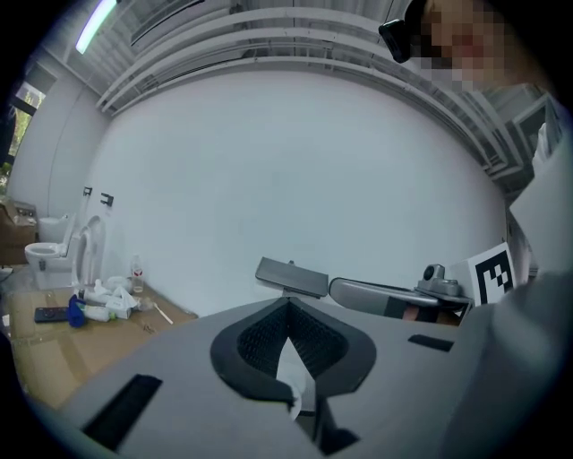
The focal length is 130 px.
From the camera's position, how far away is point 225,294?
0.565 meters

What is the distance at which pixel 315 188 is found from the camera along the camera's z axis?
0.607 metres

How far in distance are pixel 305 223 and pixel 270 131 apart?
545 millimetres

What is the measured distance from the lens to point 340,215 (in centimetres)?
59.5

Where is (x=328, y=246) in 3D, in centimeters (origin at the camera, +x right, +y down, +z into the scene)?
(18.0, 7.6, 58.1)

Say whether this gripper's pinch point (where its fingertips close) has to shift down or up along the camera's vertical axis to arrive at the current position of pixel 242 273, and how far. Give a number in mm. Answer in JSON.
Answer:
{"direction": "down", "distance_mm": 144}

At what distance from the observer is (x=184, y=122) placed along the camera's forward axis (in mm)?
676

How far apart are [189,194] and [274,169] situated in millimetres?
476

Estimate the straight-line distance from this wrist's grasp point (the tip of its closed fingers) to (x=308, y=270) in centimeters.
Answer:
46.2

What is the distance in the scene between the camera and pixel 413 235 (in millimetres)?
581

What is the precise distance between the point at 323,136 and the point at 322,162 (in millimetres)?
173

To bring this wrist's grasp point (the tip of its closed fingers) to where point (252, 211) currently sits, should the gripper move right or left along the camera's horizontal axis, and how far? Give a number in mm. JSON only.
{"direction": "left", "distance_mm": 166}

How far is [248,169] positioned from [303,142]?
1.062 ft

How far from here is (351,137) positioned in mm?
633

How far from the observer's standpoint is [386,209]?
597 millimetres

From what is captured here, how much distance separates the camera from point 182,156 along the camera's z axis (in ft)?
2.125

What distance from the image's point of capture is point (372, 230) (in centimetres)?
58.8

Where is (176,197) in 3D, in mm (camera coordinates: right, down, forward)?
(-621, -182, 623)

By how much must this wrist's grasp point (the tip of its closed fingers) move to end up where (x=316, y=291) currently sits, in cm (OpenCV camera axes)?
(10.3, 18.4, 37.5)

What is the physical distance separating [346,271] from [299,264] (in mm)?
215

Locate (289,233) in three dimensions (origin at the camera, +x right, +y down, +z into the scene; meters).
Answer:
(0.009, 0.016, 0.587)

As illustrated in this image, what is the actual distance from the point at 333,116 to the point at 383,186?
515 mm
